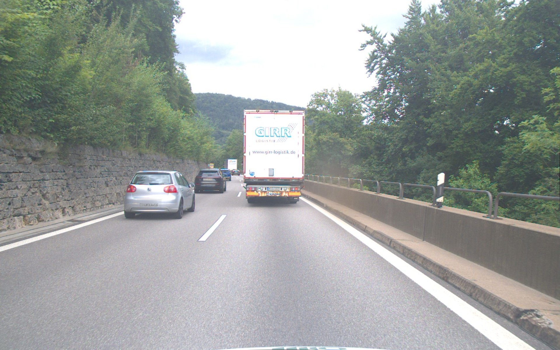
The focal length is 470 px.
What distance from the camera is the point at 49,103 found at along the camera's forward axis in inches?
553

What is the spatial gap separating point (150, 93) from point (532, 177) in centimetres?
1864

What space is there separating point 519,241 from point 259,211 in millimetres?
13164

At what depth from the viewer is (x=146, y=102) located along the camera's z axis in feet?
79.8

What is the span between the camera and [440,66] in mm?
30972

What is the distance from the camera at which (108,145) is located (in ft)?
65.2

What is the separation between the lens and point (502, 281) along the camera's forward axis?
6078 millimetres

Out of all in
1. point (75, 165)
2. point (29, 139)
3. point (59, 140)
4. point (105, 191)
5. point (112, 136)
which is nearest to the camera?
point (29, 139)

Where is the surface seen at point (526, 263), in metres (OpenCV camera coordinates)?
(3.11, 1.12, 6.05)

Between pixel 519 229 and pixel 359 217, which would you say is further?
pixel 359 217

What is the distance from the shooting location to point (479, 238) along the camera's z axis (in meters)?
7.45

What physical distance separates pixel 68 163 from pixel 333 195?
1191 cm

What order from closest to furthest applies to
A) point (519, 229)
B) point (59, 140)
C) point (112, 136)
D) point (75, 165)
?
point (519, 229) < point (59, 140) < point (75, 165) < point (112, 136)

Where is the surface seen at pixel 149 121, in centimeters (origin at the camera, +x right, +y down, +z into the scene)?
(-751, -271, 2625)

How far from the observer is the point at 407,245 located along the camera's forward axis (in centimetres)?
887

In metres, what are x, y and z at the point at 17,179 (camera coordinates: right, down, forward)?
(-6.75, 0.17, 11.88)

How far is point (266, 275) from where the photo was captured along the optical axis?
6.91m

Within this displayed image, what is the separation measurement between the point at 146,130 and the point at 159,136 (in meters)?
2.09

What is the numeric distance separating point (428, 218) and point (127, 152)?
16.5 m

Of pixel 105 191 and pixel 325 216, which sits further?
pixel 105 191

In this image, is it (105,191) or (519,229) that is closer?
(519,229)

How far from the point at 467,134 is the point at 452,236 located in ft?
64.3

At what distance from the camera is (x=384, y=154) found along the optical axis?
114ft
